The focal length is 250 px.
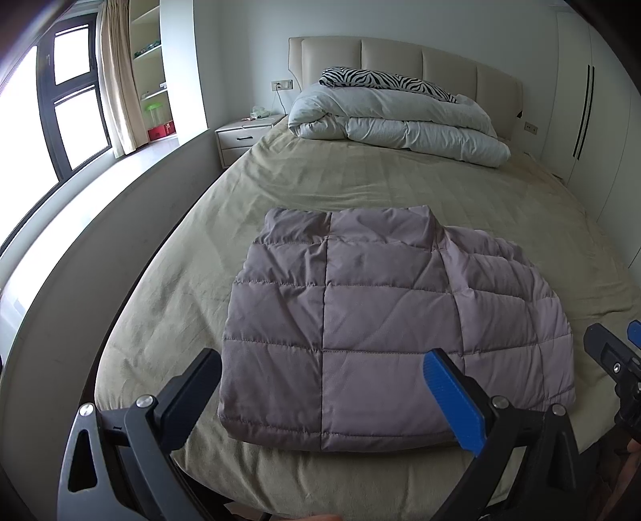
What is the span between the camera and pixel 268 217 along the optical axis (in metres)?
0.371

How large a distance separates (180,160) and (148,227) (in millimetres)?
494

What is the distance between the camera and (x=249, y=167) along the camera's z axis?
0.710m

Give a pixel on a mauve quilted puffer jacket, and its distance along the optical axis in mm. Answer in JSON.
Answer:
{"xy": [385, 328], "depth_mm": 227}

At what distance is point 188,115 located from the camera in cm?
139.0

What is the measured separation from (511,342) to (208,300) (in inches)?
16.44

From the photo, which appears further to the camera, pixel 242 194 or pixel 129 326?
pixel 242 194

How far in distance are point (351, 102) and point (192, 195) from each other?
1.213 m

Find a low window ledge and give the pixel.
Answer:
(91, 224)

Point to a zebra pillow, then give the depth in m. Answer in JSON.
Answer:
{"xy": [381, 80], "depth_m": 0.732}

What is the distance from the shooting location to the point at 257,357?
0.223 meters

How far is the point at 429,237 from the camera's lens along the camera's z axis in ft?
1.013

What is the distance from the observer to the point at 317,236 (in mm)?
331

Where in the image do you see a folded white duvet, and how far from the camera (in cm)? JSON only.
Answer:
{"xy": [396, 120], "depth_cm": 80.8}

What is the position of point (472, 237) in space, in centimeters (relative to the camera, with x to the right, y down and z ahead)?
(23.4, -6.2, 32.4)

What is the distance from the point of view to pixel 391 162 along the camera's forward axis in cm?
74.7

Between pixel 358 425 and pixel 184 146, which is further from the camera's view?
pixel 184 146

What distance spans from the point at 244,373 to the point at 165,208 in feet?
4.589

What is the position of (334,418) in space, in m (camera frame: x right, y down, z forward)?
(0.012, 0.127, 0.195)

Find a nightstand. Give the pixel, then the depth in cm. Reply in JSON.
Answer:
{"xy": [244, 138], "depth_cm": 153.3}

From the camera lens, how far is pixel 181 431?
6.6 centimetres

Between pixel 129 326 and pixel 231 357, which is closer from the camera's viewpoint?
pixel 231 357
